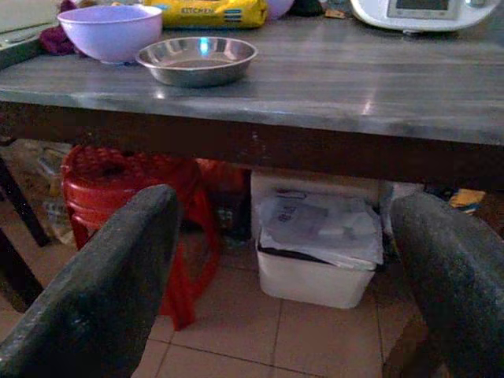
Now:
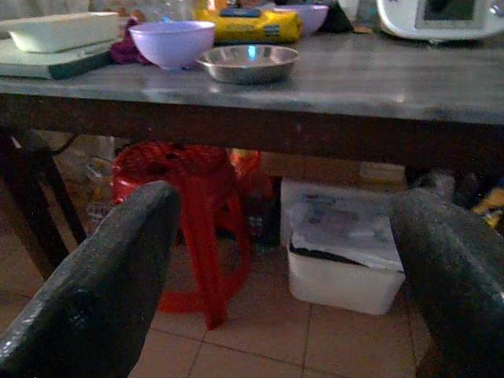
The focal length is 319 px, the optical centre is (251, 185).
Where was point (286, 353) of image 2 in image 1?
[255, 352]
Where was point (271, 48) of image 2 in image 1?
[226, 41]
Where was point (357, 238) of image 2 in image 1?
[326, 236]
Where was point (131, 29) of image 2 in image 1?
[59, 17]
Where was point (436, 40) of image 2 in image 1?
[410, 31]
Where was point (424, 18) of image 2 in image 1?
[397, 6]
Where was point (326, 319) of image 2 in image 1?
[296, 315]
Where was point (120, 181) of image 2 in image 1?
[69, 182]
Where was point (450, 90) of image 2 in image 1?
[419, 98]
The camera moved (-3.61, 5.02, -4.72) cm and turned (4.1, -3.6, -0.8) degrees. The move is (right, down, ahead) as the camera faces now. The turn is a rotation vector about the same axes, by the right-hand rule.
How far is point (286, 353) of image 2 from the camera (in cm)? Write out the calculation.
Match in image 1: (255, 352)
Lens distortion: small
Corrected for the turn = (255, 352) rotated by (-4.1, 3.6, 0.8) degrees = (273, 383)
Shift in y = 383 − 353 = 30 px
Pixels from centre = 383 − 185 = 198 px
Depth = (focal length × move down − pixels from centre × move ahead) ÷ shift = (319 × 5.02 − 198 × (-4.72)) ÷ 30 = (1601.38 − (-934.56)) ÷ 30 = 2535.94 ÷ 30 = 84.5 cm
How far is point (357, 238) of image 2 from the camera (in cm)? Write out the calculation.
Match in image 1: (326, 236)
Lens distortion: small
Corrected for the turn = (326, 236) rotated by (-4.1, 3.6, 0.8) degrees = (348, 262)
Shift in y = 262 − 238 = 24 px
Pixels from centre = 262 − 185 = 77 px
Depth = (focal length × move down − pixels from centre × move ahead) ÷ shift = (319 × 5.02 − 77 × (-4.72)) ÷ 24 = (1601.38 − (-363.44)) ÷ 24 = 1964.82 ÷ 24 = 81.9 cm
